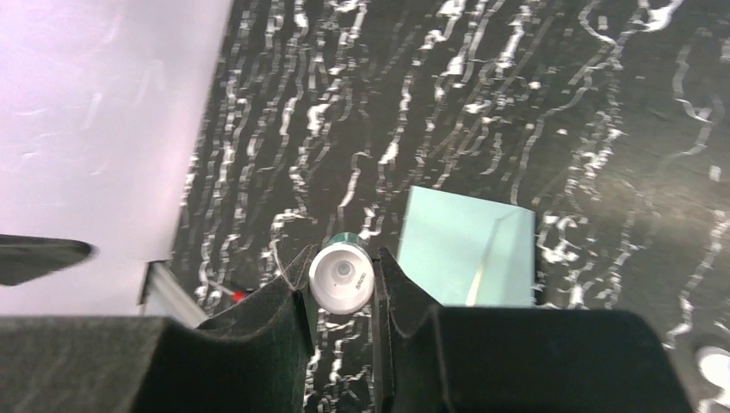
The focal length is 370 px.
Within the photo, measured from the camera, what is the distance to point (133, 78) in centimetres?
57.0

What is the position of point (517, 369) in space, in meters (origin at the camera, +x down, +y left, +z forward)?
(0.013, -0.013, 0.030)

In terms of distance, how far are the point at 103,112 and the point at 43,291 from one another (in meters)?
0.306

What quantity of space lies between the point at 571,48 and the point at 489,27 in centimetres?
7.8

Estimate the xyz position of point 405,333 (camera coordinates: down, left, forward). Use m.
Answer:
(0.020, -0.007, 0.062)

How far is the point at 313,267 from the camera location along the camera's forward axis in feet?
0.384

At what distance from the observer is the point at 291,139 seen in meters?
0.501

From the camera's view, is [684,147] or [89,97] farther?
[89,97]

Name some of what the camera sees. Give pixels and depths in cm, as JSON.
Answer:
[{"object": "tube", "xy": [342, 277], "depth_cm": 11.9}]

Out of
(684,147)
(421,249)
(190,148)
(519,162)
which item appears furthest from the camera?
(190,148)

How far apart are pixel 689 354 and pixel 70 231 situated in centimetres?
77.3

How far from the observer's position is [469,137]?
1.171ft

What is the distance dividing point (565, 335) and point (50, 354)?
4.4cm

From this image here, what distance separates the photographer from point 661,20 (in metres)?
0.274

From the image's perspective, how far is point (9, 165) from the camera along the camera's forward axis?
1.649ft

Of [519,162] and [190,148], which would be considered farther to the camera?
[190,148]

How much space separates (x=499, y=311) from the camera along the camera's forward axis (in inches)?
1.32

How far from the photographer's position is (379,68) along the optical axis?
42.0cm
